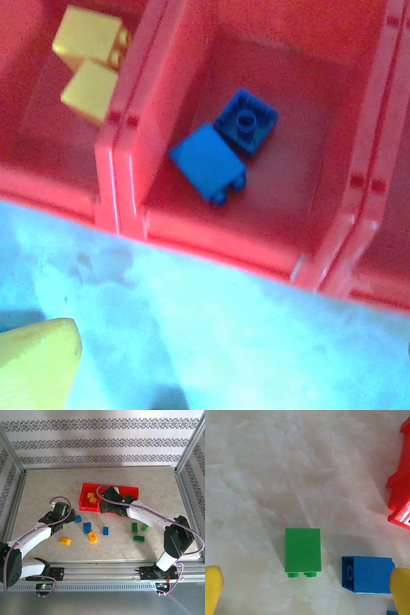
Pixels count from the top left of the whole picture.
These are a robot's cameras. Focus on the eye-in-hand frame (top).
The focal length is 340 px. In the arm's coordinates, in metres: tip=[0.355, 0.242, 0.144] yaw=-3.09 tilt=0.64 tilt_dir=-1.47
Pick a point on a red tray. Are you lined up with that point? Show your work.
Red tray: pixel (226, 243)
Spot straight below the gripper: (250, 299)
Offset right in the picture ≈ -0.012 m
Offset up in the picture ≈ 0.034 m
Picture right, in the arm's axes = (cos(yaw), sin(yaw)) = (cos(-3.09), sin(-3.09)) = (-0.999, -0.052)
Picture up, in the arm's axes = (-sin(yaw), cos(yaw)) = (0.052, -0.999)
Move = offset right × picture right + offset up × picture up = -0.012 × (-0.999, -0.052) + 0.034 × (0.052, -0.999) = (0.014, -0.033) m
Target = tip + move = (0.355, 0.242) + (0.014, -0.033) = (0.369, 0.209) m
Distance to move = √(0.014² + (-0.033)²) = 0.036 m
Lined up (within 0.02 m)? 0.036 ≥ 0.02, so no
